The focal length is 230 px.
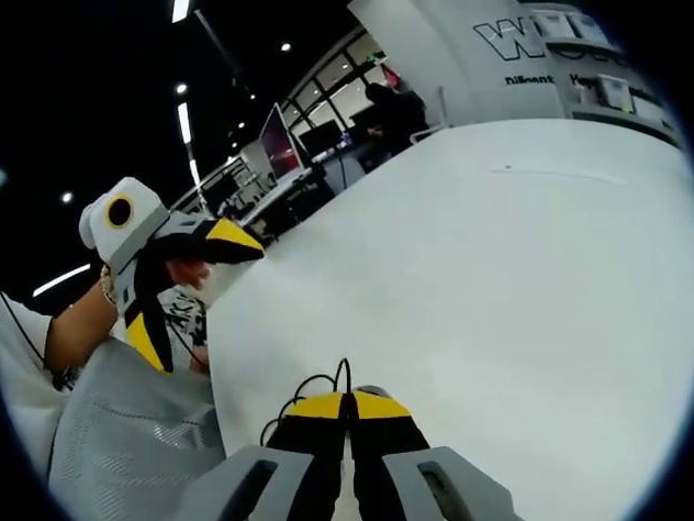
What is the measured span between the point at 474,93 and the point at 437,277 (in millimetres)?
1709

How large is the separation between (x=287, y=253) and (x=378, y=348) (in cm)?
35.7

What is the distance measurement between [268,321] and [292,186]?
407mm

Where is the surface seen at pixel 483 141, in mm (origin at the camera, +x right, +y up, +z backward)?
(356, 320, -475)

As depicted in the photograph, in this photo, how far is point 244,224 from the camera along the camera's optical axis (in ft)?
1.86

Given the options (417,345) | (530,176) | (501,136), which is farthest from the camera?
(501,136)

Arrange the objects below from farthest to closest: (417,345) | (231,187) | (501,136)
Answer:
(231,187), (501,136), (417,345)

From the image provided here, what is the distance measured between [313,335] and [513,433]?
212mm

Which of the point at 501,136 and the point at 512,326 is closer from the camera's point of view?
the point at 512,326

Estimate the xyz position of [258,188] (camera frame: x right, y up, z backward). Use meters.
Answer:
(-1.488, 1.231, -3.600)

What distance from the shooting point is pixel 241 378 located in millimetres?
241

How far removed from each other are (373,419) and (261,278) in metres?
0.43

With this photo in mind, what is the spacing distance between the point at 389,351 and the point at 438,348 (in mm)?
42

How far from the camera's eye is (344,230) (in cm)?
42.6

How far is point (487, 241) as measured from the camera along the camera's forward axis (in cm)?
21.6

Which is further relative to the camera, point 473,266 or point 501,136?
point 501,136

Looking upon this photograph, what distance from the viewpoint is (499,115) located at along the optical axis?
109.3cm

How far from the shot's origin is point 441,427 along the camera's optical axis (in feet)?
0.36

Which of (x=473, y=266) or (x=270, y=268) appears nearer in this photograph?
(x=473, y=266)

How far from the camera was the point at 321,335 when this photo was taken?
0.773ft

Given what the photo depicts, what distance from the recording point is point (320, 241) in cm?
44.6

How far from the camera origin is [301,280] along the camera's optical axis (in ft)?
1.17

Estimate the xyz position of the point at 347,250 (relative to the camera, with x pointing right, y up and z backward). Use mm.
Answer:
(1, 16, -359)
